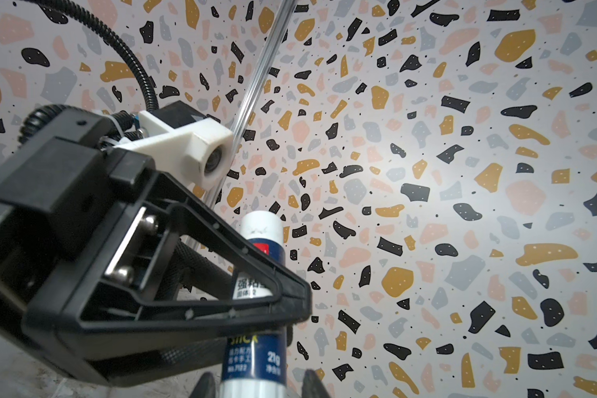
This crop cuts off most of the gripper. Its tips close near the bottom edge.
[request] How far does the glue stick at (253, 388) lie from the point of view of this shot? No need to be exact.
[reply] 4 inches.
